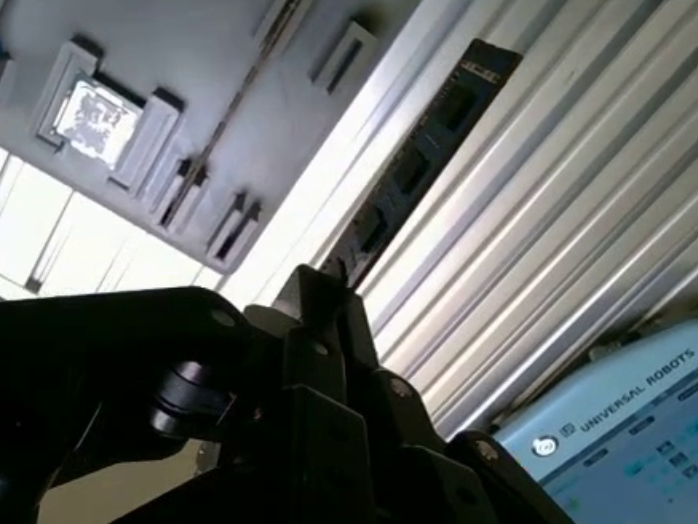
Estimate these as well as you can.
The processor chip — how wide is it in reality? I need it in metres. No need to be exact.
0.04 meters wide.
